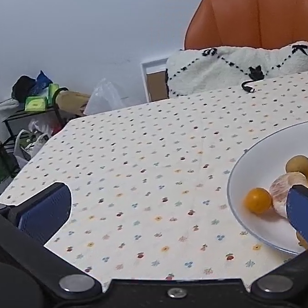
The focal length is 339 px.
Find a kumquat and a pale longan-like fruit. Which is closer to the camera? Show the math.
Kumquat: pixel (258, 199), depth: about 28.5 cm
Pale longan-like fruit: pixel (299, 165), depth: about 32.1 cm
Depths: 28.5 < 32.1
Answer: kumquat
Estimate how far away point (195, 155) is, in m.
0.449
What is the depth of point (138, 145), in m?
0.521
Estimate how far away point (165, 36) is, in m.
1.836
